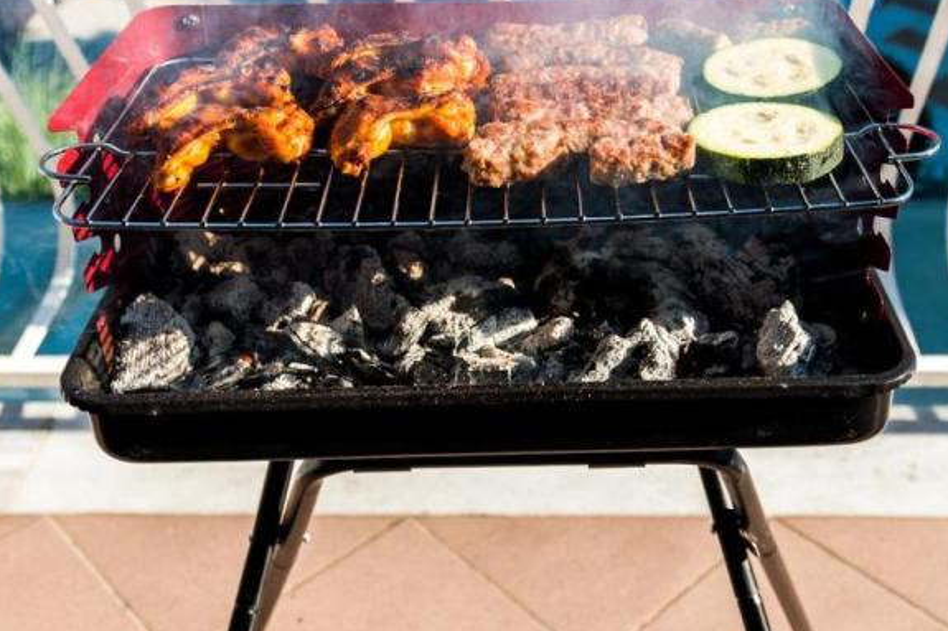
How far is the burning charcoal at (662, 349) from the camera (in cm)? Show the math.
Opposite edges: (654, 320), (654, 381)
True span ≈ 3.0 cm
Span in the image = 381 − 320 = 61 px
Focal length ≈ 1330 px
Distance from the camera = focal length × true span / span in the image = 1330 × 3.0 / 61 = 65.4 cm
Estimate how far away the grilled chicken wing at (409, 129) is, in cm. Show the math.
Opposite edges: (328, 148), (475, 105)
True span ≈ 7.8 cm
Span in the image = √((475 − 328)² + (148 − 105)²) = 153 px
Distance from the camera = focal length × true span / span in the image = 1330 × 7.8 / 153 = 67.8 cm
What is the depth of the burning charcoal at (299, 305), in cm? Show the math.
Opposite edges: (263, 314), (327, 300)
True span ≈ 3.4 cm
Span in the image = √((327 − 263)² + (314 − 300)²) = 66 px
Distance from the camera = focal length × true span / span in the image = 1330 × 3.4 / 66 = 68.5 cm
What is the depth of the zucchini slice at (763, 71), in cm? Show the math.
Opposite edges: (702, 67), (842, 67)
True span ≈ 7.6 cm
Span in the image = 842 − 702 = 140 px
Distance from the camera = focal length × true span / span in the image = 1330 × 7.6 / 140 = 72.2 cm
